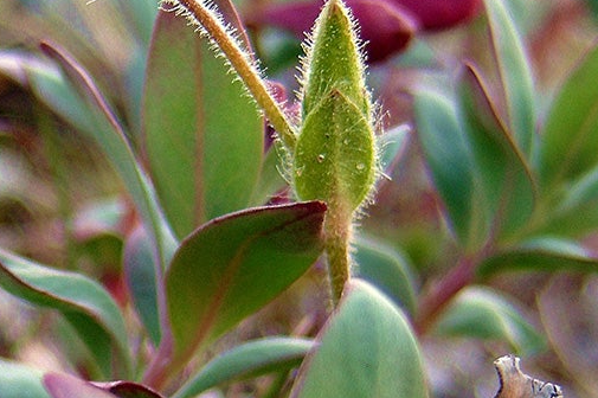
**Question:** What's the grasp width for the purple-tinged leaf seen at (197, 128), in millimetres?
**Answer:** approx. 10 millimeters

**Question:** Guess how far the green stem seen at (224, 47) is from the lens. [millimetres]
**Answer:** approx. 122 millimeters

